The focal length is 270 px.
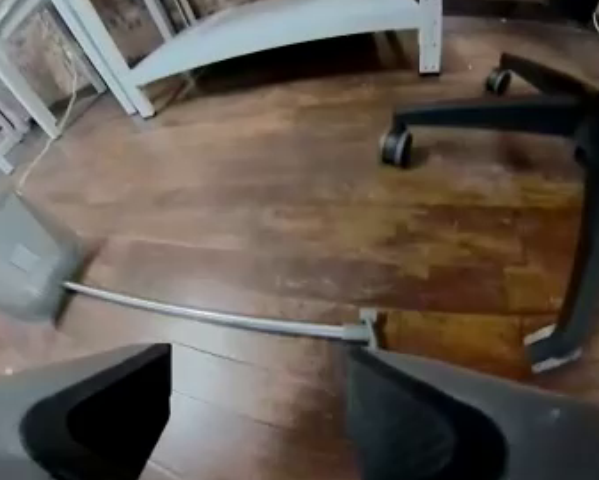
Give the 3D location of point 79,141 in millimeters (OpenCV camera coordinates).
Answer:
(-1033, -460, 969)

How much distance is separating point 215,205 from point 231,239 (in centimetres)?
10.1

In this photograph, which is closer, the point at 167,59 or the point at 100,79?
the point at 167,59

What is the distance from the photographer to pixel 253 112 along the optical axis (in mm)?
697

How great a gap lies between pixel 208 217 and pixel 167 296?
16.9 centimetres

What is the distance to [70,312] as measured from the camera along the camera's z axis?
1.399ft

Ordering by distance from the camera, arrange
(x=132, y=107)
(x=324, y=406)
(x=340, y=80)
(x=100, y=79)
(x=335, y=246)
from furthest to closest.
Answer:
(x=100, y=79) > (x=132, y=107) > (x=340, y=80) > (x=335, y=246) > (x=324, y=406)

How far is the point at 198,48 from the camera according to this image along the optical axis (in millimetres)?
658

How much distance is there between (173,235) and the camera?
49.1 centimetres

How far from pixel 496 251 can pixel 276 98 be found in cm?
65.6

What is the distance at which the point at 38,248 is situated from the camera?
1.342ft

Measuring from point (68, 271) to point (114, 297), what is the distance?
0.589ft

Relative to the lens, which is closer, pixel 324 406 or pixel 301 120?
pixel 324 406

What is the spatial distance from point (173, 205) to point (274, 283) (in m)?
0.313

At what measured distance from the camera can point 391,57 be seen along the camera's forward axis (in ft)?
2.398

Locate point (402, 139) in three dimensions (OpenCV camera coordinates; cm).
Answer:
(17.9, -16.7, 43.5)

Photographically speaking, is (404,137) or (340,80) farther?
(340,80)

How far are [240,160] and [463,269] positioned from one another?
0.477 metres

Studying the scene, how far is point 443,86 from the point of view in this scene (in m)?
0.601

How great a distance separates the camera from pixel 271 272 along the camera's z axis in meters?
0.407

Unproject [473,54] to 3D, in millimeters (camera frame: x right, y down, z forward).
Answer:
(562, -557, 671)

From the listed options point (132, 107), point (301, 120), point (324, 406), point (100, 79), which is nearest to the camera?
point (324, 406)

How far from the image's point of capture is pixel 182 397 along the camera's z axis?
318 mm
